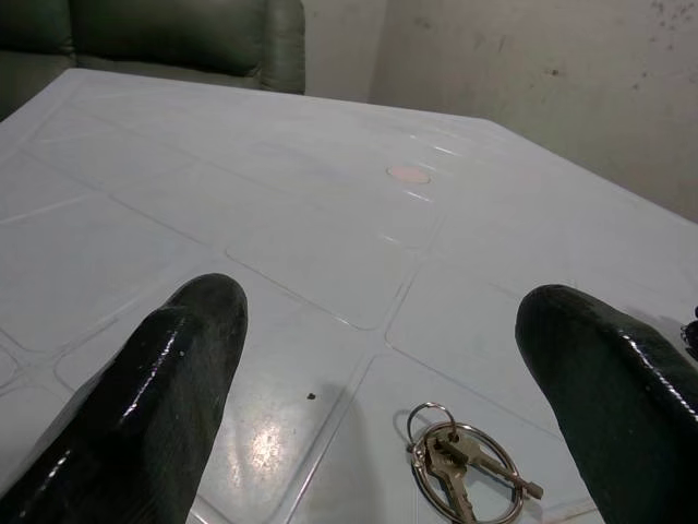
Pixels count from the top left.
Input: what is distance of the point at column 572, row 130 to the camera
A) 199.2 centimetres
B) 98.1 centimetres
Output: B
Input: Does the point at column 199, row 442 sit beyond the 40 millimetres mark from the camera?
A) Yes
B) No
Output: A
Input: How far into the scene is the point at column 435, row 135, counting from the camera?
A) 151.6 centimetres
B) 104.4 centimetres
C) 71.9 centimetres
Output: C
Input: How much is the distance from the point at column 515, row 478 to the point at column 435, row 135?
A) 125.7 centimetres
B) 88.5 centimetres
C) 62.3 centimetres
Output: C
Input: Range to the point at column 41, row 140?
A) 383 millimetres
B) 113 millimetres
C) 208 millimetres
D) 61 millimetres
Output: A
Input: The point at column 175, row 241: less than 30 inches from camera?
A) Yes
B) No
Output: A
